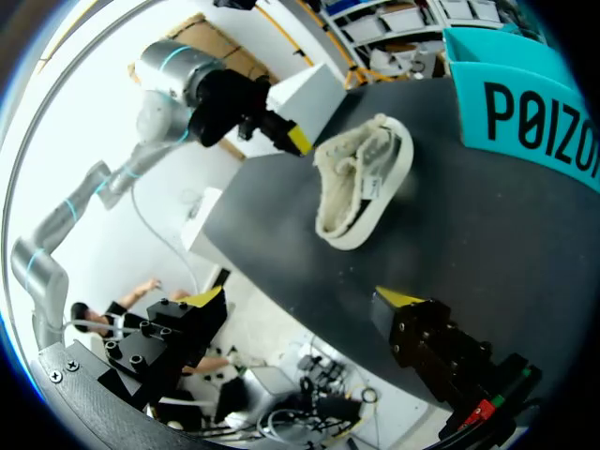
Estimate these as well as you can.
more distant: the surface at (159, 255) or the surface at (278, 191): the surface at (159, 255)
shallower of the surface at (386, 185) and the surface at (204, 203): the surface at (386, 185)
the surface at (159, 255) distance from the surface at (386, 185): 172 cm
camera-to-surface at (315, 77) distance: 47 cm
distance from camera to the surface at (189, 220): 140 cm
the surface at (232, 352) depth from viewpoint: 127 cm
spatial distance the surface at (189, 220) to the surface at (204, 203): 23 cm
